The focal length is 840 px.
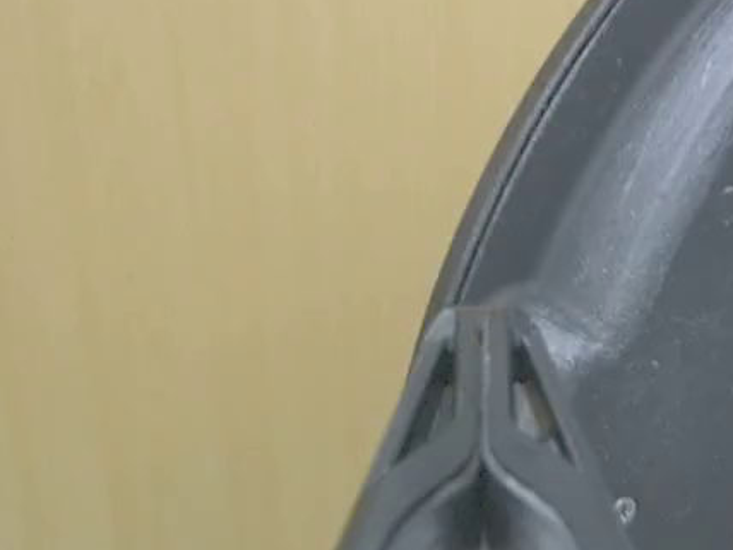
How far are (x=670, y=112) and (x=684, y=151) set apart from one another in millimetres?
11

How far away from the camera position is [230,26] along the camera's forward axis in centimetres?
72.0

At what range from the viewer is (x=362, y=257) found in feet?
2.810

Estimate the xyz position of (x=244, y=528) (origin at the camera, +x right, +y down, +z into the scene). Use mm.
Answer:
(-117, 246, 835)

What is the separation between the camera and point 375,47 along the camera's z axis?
814mm

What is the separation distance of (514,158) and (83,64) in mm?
535

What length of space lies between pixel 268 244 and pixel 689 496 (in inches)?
24.31

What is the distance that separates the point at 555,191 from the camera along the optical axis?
196 mm

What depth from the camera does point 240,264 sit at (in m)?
0.777

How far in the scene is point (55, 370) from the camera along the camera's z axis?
0.695m

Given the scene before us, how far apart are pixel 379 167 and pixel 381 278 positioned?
114 mm

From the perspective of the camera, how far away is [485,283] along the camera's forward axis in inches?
7.60

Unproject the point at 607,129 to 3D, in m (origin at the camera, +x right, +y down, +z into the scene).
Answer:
(0.058, -0.035, 0.198)

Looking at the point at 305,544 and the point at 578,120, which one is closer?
the point at 578,120

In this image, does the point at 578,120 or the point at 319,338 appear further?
the point at 319,338

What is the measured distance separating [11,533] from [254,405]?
222mm

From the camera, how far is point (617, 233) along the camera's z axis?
191 millimetres

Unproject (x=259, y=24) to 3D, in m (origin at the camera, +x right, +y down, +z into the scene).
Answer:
(-0.089, -0.211, 0.735)

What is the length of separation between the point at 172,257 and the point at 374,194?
21.3 cm

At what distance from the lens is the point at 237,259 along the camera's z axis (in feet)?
2.536
